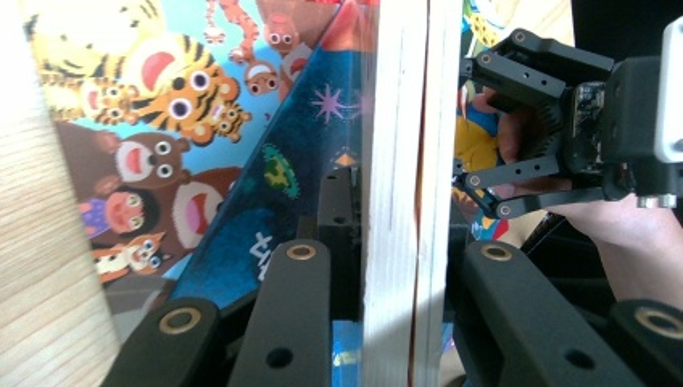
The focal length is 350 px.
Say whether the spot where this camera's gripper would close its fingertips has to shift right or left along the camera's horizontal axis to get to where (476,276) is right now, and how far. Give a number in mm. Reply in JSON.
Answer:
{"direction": "right", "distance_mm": 17}

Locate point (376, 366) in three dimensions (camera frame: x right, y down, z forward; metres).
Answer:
(0.007, 0.037, 0.074)

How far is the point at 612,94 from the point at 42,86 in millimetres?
260

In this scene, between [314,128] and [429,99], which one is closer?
[429,99]

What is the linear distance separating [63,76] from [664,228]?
14.09 inches

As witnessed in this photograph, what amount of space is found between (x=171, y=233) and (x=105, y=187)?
0.032m

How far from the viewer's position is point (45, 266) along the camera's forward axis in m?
0.147

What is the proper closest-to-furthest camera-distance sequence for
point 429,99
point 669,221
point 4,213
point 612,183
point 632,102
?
point 429,99
point 4,213
point 632,102
point 612,183
point 669,221

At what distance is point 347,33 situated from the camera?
188 mm

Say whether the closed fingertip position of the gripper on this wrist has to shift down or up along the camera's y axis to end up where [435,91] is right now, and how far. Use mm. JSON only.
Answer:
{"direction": "up", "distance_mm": 22}

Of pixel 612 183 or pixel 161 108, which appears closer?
pixel 161 108

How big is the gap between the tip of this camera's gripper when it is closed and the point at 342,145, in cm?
9.0

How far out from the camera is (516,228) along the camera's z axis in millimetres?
385

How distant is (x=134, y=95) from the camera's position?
14.2cm

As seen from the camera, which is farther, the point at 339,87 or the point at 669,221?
the point at 669,221

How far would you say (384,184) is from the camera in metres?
0.069

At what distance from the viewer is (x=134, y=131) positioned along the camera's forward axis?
0.471 feet

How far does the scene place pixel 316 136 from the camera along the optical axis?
0.186 metres

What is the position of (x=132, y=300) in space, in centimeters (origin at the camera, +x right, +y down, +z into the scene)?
(-9.1, 4.7, 15.2)

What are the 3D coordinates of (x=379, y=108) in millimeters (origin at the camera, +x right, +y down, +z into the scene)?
(7, -16, 67)

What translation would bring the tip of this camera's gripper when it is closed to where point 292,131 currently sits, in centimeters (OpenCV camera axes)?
(-3.5, -3.3, 6.6)

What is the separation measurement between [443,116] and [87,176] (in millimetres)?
138

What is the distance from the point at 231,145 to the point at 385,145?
0.118 m

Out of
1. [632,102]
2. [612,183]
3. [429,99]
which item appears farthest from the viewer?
[612,183]

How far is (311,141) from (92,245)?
10.8cm

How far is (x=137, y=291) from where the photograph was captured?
153 mm

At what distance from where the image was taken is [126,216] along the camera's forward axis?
5.75 inches
